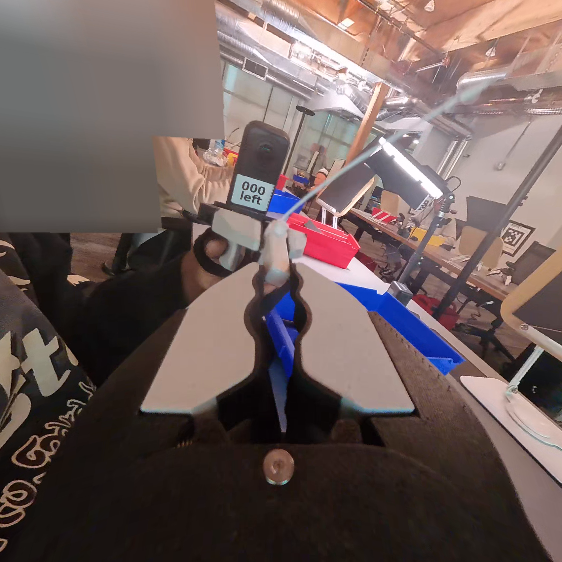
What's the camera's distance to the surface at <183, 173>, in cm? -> 90.2 cm
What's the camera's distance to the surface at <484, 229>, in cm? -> 192.3 cm
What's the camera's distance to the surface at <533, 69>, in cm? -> 297.3 cm
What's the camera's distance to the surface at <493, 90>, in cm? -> 398.4 cm
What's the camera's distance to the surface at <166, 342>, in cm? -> 8.1 cm
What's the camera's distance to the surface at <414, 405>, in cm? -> 6.5 cm
